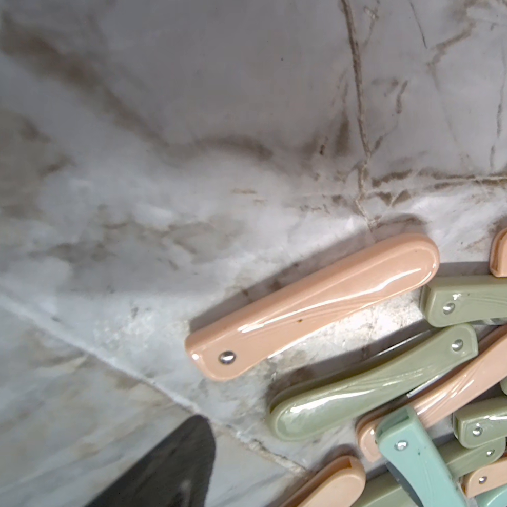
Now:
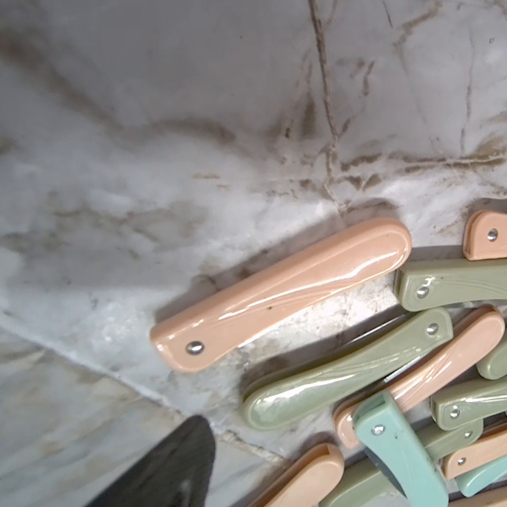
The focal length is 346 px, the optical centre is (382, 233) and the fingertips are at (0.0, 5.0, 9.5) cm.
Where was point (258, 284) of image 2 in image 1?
[289, 297]
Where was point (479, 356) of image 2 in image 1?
[503, 374]
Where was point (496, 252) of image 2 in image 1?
out of view
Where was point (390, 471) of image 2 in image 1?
[411, 487]
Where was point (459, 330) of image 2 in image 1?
[484, 347]
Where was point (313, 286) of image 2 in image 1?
[342, 300]
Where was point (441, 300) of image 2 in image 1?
[467, 317]
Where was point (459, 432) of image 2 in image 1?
[481, 450]
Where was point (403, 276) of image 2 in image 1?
[429, 292]
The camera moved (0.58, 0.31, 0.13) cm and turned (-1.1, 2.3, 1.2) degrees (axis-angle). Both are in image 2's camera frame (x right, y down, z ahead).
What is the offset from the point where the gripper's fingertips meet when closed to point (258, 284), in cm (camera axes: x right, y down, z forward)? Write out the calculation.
Same point in image 1: (289, 297)
Lens distortion: small
With the camera's turn undone = (289, 297) rotated by (1.1, -2.3, -1.2) degrees = (276, 293)
Disparity in x = 276 - 258 = 18 px
Pixels from centre = 276 - 382 = -106 px
Depth = (focal length × move right - pixels from centre × move ahead) / disparity = (346 × 0.58 - (-106) × 0.13) / 18 = (200.68 - (-13.78)) / 18 = 214.46 / 18 = 11.9 cm
Right of the camera ≈ -4.3 cm
Down from the camera ≈ 1.6 cm
From the fingertips = (right, down, depth) - fingertips = (-4.3, 1.6, 11.9) - (0.0, 5.0, 9.5) = (-4.3, -3.4, 2.4) cm
Between the fingers? no
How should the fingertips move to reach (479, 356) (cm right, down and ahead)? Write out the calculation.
Same point in image 1: (503, 374)
Lens distortion: small
With the camera's turn undone = (503, 374) rotated by (1.1, -2.3, -1.2) degrees = (490, 362)
Disparity in x = 490 - 479 = 11 px
Pixels from centre = 490 - 382 = 108 px
Depth = (focal length × move right - pixels from centre × move ahead) / disparity = (346 × 0.58 - 108 × 0.13) / 11 = (200.68 - 14.04) / 11 = 186.64 / 11 = 17.0 cm
Right of the camera ≈ 4.8 cm
Down from the camera ≈ 5.6 cm
From the fingertips = (right, down, depth) - fingertips = (4.8, 5.6, 17.0) - (0.0, 5.0, 9.5) = (4.8, 0.6, 7.5) cm
Between the fingers? no
